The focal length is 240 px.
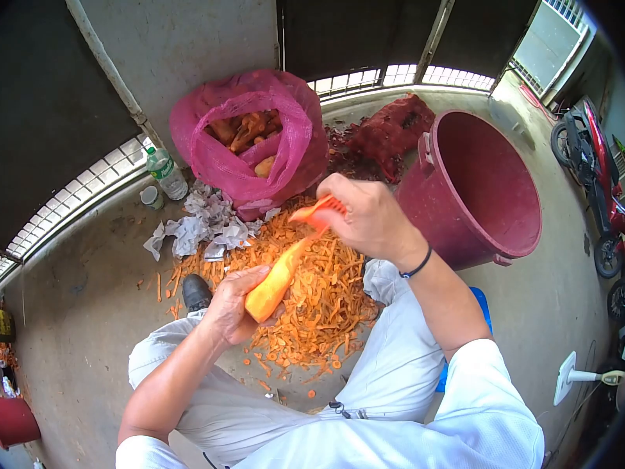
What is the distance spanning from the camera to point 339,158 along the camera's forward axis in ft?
3.482

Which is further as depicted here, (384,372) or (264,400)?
(264,400)

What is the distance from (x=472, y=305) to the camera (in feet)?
0.922

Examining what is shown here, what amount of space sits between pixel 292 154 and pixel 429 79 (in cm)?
139.7

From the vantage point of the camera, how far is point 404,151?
3.344 ft

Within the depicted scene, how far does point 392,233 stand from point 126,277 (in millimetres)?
1085

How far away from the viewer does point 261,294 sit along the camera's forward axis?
304mm

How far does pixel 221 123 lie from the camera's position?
0.588m

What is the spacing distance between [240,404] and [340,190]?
16.30 inches

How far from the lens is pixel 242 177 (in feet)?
2.014

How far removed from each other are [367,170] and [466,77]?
1441 mm

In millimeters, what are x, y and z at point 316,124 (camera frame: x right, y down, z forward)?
(16, -338, 684)

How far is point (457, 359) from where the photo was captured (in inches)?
10.43

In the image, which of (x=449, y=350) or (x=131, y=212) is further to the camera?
(x=131, y=212)

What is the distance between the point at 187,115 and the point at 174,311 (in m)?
0.713

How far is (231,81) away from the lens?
638 mm

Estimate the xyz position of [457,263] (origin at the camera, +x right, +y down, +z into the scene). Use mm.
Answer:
(405, 77, 576)

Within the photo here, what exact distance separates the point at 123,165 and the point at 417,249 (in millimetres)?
1352

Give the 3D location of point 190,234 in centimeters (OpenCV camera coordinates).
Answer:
(-46.3, -0.2, 83.3)

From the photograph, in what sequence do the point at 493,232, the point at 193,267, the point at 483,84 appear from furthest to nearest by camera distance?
the point at 483,84, the point at 193,267, the point at 493,232

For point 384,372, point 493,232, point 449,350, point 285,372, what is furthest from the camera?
point 285,372

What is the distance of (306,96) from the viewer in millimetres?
650
